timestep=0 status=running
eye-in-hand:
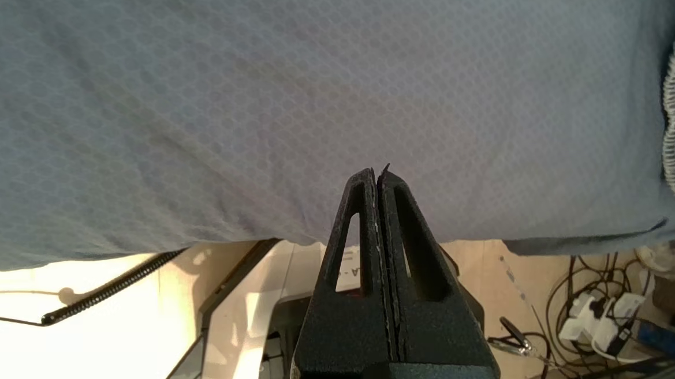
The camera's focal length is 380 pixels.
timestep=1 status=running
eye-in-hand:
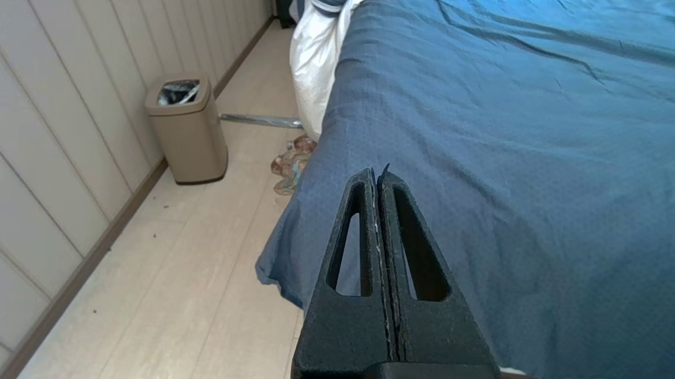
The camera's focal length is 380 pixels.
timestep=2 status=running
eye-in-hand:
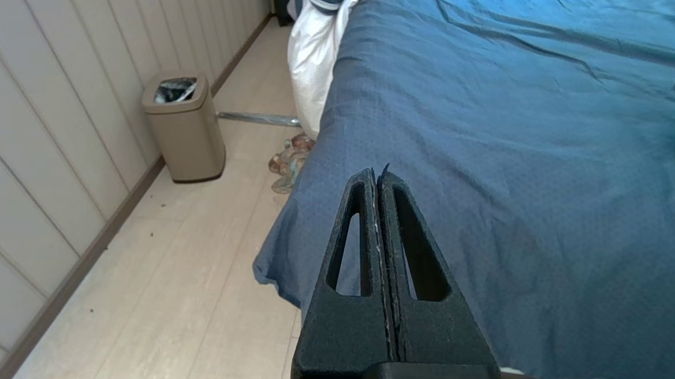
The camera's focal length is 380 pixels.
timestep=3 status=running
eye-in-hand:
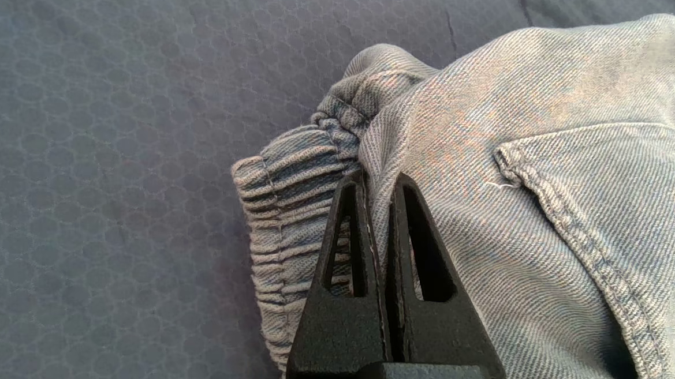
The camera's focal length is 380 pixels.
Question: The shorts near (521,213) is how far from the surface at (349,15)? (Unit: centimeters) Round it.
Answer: Just about 13 centimetres.

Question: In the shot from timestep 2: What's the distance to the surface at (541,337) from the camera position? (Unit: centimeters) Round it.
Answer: Looks like 43 centimetres.

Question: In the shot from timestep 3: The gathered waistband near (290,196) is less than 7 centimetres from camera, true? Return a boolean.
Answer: False

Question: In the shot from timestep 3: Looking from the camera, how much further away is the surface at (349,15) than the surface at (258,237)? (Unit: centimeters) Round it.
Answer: My estimate is 7 centimetres.

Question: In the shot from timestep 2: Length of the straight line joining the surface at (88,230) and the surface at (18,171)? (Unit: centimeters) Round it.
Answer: Close to 29 centimetres.

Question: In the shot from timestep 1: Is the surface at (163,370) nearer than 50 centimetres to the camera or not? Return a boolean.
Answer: False

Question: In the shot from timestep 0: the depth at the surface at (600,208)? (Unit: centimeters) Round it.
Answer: It's about 36 centimetres away.

